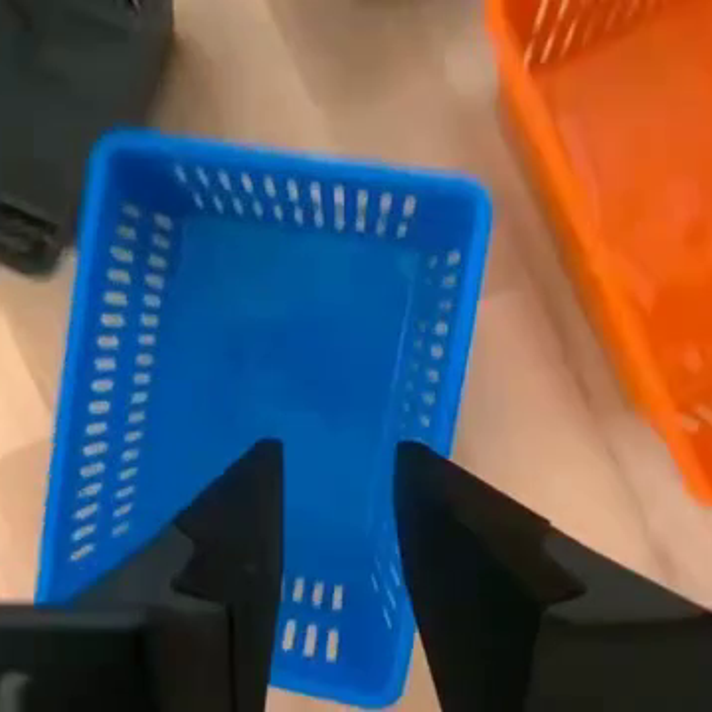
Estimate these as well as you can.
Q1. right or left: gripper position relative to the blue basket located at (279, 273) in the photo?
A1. right

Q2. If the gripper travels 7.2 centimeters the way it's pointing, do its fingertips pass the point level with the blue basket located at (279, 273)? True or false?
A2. false

